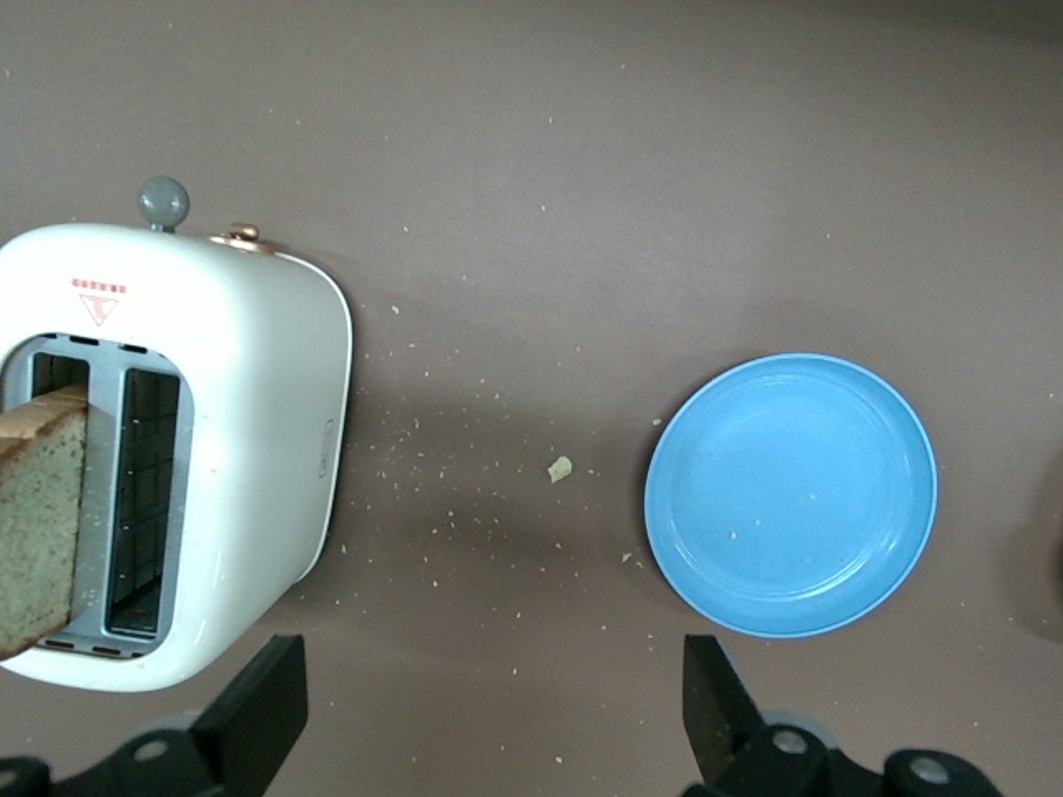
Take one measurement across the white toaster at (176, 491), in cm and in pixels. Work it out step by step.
Real span ≈ 21.1 cm
Edges: (176, 236), (176, 683)
Span in pixels = 683 - 236 = 447 px
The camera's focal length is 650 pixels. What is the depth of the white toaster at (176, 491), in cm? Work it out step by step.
Depth = focal length × real span / span in pixels = 650 × 21.1 / 447 = 30.7 cm
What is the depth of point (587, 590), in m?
0.47
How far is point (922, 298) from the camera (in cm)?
44.1
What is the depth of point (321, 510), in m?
0.43
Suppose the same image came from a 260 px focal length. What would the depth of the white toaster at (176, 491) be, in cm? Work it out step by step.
Depth = focal length × real span / span in pixels = 260 × 21.1 / 447 = 12.3 cm
